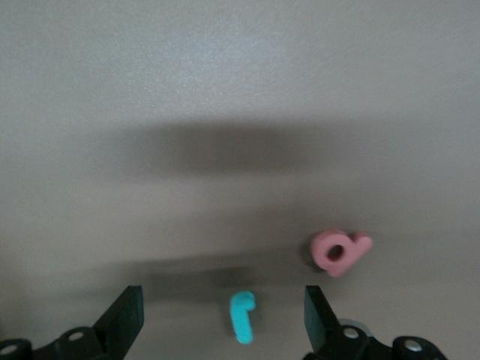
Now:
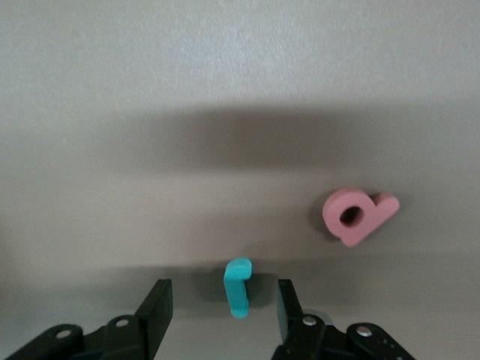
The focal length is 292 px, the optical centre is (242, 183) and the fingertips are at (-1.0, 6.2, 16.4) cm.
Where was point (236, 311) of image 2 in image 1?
[242, 337]
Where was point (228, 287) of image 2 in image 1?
[233, 315]
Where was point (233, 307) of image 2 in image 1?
[239, 333]
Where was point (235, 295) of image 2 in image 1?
[240, 323]
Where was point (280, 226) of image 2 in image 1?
[277, 262]
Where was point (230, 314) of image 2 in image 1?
[236, 339]
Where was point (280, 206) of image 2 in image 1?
[276, 246]
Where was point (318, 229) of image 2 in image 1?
[307, 262]
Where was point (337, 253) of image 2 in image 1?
[325, 283]
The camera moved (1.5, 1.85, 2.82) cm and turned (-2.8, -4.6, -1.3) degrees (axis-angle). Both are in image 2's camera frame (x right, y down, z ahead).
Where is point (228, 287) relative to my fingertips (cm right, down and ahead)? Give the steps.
Match in image 1: (233, 315)
Lens distortion: small
With the camera's turn undone = (233, 315) rotated by (2.8, 4.6, 1.3) degrees = (254, 298)
Shift in x = 254 - 228 = 26 px
Pixels from centre = 254 - 242 = 12 px
Depth = (focal length × move right - pixels from centre × move ahead) / shift = (292 × 1.5 - 12 × 2.82) / 26 = (438 - 33.84) / 26 = 404.16 / 26 = 15.5 cm
Right of the camera = (x - centre x) × depth / focal length = (228 - 242) × 15.5 / 292 = -0.7 cm
Down from the camera = (y - centre y) × depth / focal length = (287 - 183) × 15.5 / 292 = 5.5 cm
Offset = (right, down, depth) - fingertips = (-0.7, 5.5, 15.5) - (-1.0, 6.2, 16.4) = (0.3, -0.7, -0.9) cm
If I closed now, would that point be between the fingertips? yes
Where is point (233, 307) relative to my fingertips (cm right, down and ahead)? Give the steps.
Match in image 1: (239, 333)
Lens distortion: small
With the camera's turn undone = (239, 333) rotated by (2.8, 4.6, 1.3) degrees = (259, 316)
Shift in x = 259 - 233 = 26 px
Pixels from centre = 259 - 242 = 17 px
Depth = (focal length × move right - pixels from centre × move ahead) / shift = (292 × 1.5 - 17 × 2.82) / 26 = (438 - 47.94) / 26 = 390.06 / 26 = 15.0 cm
Right of the camera = (x - centre x) × depth / focal length = (233 - 242) × 15.0 / 292 = -0.5 cm
Down from the camera = (y - centre y) × depth / focal length = (307 - 183) × 15.0 / 292 = 6.4 cm
Offset = (right, down, depth) - fingertips = (-0.5, 6.4, 15.0) - (-1.0, 6.2, 16.4) = (0.5, 0.2, -1.4) cm
If I closed now, would that point be between the fingertips? yes
